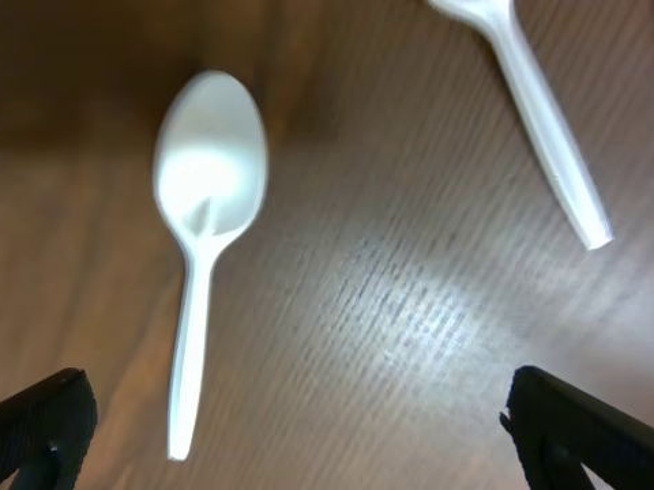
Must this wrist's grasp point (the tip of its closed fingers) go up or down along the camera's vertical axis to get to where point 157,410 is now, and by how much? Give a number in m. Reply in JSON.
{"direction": "down", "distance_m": 0.040}

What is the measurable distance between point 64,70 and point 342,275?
127mm

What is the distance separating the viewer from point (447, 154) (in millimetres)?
171

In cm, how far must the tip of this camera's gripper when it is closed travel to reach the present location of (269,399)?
10.9

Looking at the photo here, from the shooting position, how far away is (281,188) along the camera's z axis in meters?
0.168

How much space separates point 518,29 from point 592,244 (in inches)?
3.58

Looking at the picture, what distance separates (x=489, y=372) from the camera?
204 millimetres

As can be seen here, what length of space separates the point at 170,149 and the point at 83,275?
0.218 ft

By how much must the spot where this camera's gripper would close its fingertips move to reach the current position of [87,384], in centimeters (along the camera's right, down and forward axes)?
(-4.3, -0.5, -0.5)

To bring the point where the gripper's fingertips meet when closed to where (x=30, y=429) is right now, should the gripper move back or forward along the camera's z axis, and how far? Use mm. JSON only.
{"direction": "back", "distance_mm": 24}

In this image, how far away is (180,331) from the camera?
0.593 ft

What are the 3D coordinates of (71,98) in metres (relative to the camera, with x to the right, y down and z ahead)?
(-0.090, -0.052, 0.149)

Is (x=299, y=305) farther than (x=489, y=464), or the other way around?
(x=489, y=464)

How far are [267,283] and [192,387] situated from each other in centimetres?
5.9

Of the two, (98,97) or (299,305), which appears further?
(299,305)

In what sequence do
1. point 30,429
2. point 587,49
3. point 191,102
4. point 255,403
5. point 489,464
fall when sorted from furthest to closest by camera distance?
point 489,464 → point 255,403 → point 587,49 → point 191,102 → point 30,429

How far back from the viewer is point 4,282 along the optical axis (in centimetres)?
16.7

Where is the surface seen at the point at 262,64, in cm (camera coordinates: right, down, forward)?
(-2.3, -6.3, 15.3)

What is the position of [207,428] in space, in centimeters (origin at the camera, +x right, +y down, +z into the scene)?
(-5.4, 8.4, 19.8)

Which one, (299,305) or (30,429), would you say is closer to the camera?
(30,429)

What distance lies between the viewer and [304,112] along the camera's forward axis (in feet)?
0.525

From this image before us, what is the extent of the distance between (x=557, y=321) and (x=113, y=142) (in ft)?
0.643

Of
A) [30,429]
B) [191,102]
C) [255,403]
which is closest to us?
[30,429]

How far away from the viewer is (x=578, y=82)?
167 millimetres

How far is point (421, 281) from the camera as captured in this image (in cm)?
18.6

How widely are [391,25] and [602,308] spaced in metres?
0.148

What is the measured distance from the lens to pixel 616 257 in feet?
0.630
